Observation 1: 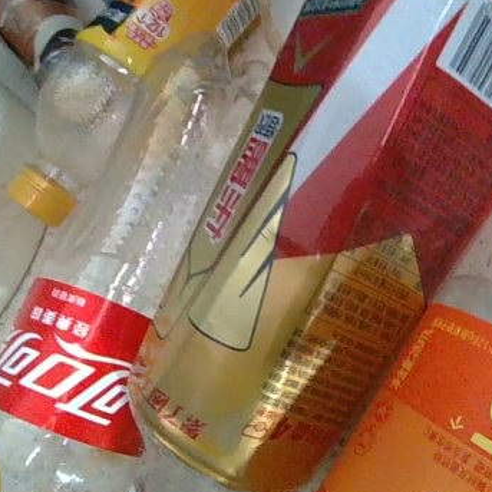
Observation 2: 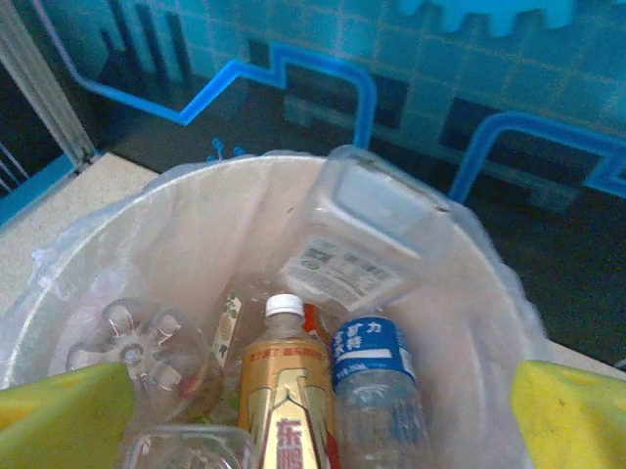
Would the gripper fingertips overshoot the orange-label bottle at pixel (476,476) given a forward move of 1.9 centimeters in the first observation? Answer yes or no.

Yes.

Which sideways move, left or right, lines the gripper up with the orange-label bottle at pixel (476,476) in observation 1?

Right.

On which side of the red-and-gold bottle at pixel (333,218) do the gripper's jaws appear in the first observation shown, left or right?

Left.

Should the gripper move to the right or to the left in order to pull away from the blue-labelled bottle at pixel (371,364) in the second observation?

Left.

